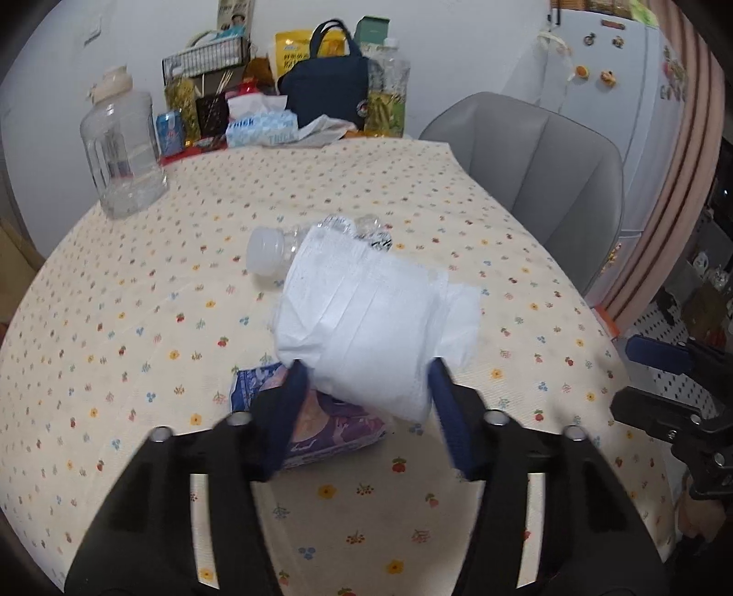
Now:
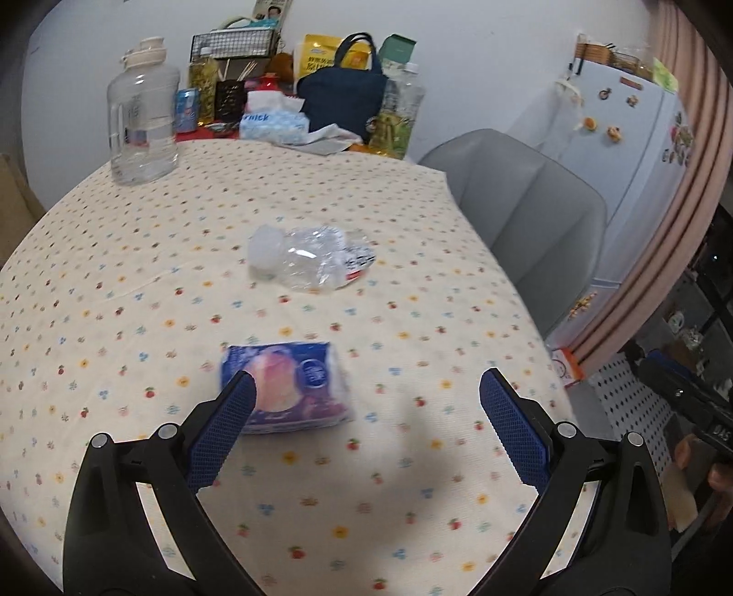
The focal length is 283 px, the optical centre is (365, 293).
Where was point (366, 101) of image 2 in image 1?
[351, 86]
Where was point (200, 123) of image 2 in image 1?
[188, 142]
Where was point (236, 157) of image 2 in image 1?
[227, 167]
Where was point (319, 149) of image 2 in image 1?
[312, 142]
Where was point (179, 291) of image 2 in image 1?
[181, 318]
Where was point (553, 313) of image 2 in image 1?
[587, 271]
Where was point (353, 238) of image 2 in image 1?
[364, 224]
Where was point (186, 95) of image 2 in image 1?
[166, 118]
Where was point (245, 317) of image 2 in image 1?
[254, 335]
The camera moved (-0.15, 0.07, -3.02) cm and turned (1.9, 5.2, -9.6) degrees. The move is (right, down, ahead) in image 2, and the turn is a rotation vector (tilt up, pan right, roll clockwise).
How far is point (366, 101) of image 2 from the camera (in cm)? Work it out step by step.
In image 1: (351, 86)
Lens distortion: too large to triangulate
Depth ≈ 53.5 cm
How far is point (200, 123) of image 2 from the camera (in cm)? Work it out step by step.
In image 1: (188, 142)
Lens distortion: too large to triangulate
Depth ≈ 55.1 cm
